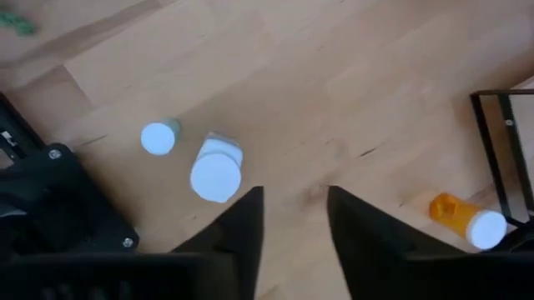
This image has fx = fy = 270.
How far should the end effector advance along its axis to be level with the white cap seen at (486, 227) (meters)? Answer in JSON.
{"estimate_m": 0.154}
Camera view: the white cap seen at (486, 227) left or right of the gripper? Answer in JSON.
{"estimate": "right"}
